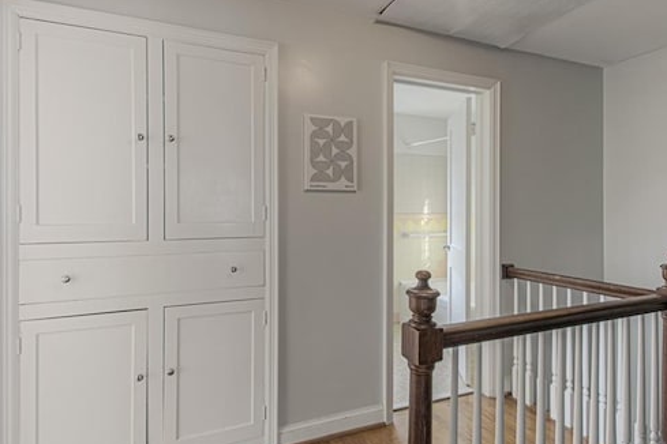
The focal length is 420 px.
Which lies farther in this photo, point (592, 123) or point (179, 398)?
point (592, 123)

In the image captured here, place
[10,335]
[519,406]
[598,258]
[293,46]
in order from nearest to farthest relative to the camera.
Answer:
[519,406] → [10,335] → [293,46] → [598,258]

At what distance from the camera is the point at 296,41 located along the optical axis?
2.17m

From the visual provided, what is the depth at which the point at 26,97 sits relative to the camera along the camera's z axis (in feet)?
5.60

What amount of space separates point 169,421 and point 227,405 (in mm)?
253

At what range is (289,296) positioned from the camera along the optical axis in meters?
2.21

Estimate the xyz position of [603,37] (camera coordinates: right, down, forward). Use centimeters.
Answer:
(167, -114, 251)

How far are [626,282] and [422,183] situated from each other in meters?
2.33

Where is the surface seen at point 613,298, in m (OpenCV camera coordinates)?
(1.40, 0.38, 2.11)

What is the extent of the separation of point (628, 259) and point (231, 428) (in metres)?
2.77

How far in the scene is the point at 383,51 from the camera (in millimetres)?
2360

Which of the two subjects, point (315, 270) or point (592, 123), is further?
point (592, 123)

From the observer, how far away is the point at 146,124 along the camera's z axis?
6.16 ft

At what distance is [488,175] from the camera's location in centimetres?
268

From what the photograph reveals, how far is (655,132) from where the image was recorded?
272 centimetres

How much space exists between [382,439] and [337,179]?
141cm

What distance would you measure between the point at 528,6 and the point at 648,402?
7.32ft

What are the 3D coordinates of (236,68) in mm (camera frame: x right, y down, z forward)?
(-465, -743, 2016)

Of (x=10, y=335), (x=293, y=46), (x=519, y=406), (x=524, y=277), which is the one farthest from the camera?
(x=524, y=277)

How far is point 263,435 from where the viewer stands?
2.16 m

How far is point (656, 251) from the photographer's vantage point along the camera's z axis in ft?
9.02

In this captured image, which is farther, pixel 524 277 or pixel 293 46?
pixel 524 277

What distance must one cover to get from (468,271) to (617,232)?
113 cm
